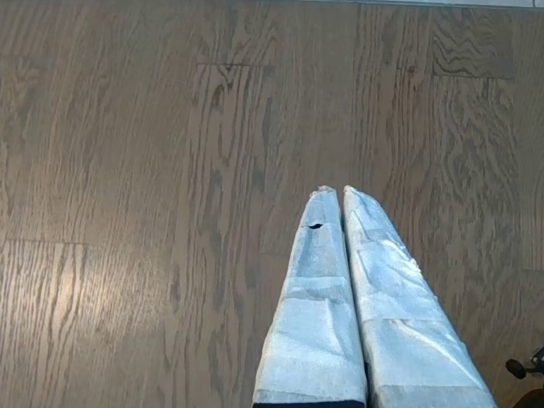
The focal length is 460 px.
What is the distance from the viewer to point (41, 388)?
0.674m

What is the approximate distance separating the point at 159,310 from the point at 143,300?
29 millimetres

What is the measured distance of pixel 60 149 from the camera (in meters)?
0.769

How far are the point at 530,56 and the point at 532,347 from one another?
0.474 metres

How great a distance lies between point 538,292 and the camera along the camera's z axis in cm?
65.4

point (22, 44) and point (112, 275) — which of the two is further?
point (22, 44)

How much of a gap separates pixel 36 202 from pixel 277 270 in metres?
0.399

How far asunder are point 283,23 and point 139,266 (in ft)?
1.551

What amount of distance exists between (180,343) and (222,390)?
0.092 metres

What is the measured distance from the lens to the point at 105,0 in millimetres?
840

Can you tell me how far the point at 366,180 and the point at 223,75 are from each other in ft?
0.986

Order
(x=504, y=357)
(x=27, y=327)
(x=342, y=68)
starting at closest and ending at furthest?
(x=504, y=357)
(x=27, y=327)
(x=342, y=68)

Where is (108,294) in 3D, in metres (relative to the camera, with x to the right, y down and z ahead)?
(-0.249, 0.139, 0.701)

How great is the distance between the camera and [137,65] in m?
0.801

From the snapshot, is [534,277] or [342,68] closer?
[534,277]

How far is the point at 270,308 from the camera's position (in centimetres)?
68.0

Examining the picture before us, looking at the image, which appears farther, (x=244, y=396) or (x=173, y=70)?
(x=173, y=70)

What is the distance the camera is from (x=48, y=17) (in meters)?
0.838

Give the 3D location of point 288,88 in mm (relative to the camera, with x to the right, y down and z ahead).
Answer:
(27, -190, 770)

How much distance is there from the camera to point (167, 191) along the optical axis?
0.738 meters

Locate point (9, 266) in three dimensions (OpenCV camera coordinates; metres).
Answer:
(-0.406, 0.098, 0.724)

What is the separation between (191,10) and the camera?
82.3cm

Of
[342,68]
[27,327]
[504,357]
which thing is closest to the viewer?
[504,357]
